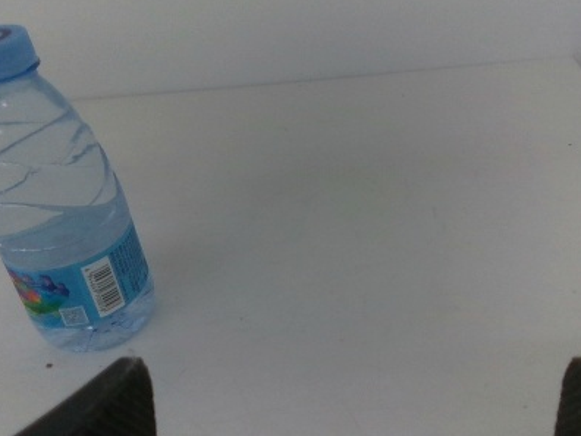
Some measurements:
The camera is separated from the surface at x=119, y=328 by 35.3 centimeters.
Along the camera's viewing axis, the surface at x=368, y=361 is 32.8 centimeters out.
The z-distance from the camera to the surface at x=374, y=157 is 49.5 centimeters.
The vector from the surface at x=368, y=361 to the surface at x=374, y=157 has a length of 20.5 centimeters.
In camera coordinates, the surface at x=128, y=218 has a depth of 34.6 centimeters.
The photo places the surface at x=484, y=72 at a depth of 59.7 centimeters.
